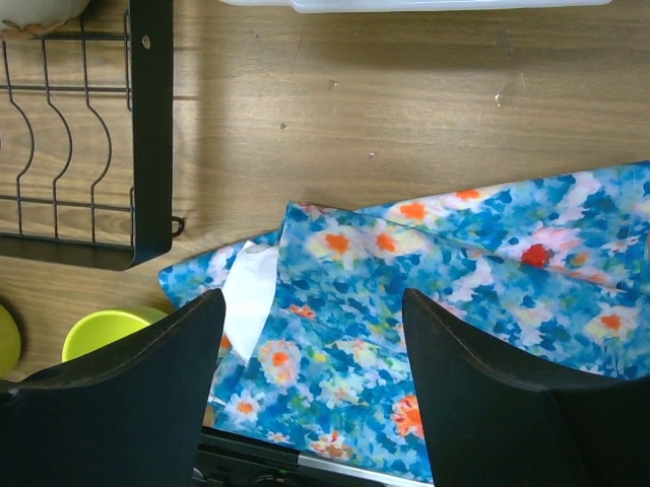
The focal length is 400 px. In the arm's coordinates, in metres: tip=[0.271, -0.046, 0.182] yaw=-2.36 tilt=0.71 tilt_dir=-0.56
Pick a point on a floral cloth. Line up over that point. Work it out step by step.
Floral cloth: pixel (457, 274)
Spot straight below the gripper: (357, 235)
Gap right in the image ≈ 0.073 m
Gap up in the image ≈ -0.029 m
Image right, in the arm's axes = (cos(yaw), sin(yaw)) = (cos(-2.36), sin(-2.36)) = (-0.710, -0.704)
Image up, in the arm's axes = (-sin(yaw), cos(yaw)) = (0.704, -0.710)
Move = gap right × image right + gap up × image up = 0.073 × (-0.710, -0.704) + (-0.029) × (0.704, -0.710) = (-0.072, -0.031) m
New position = tip + move = (0.271, -0.046) + (-0.072, -0.031) = (0.199, -0.077) m
Distance to move = √((-0.072)² + (-0.031)²) = 0.078 m
Lined up already (within 0.02 m)? 0.078 ≥ 0.02, so no
